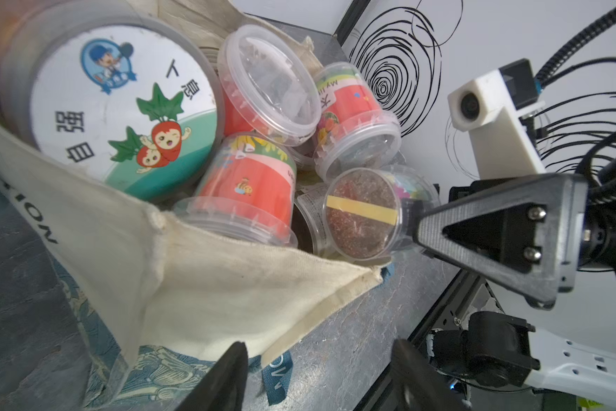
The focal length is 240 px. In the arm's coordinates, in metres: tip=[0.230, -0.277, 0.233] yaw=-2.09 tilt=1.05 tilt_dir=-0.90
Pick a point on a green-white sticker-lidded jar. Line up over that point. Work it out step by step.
Green-white sticker-lidded jar: pixel (115, 103)
Spot straight below the gripper: (207, 344)
Gap right in the picture ≈ -0.092 m
Gap up in the picture ≈ 0.086 m
Picture right, in the arm's axes = (cos(yaw), sin(yaw)) = (cos(-2.09), sin(-2.09)) = (-0.496, -0.868)
Picture up, in the arm's axes = (-sin(yaw), cos(yaw)) = (0.868, -0.496)
Move = gap right × picture right + gap up × picture up = -0.092 × (-0.496, -0.868) + 0.086 × (0.868, -0.496) = (0.120, 0.037) m
Goal = tip + move = (0.230, -0.277) + (0.120, 0.037) = (0.350, -0.240) m
Distance to move = √(0.120² + 0.037²) = 0.126 m
Lined up already (within 0.02 m)? 0.126 ≥ 0.02, so no
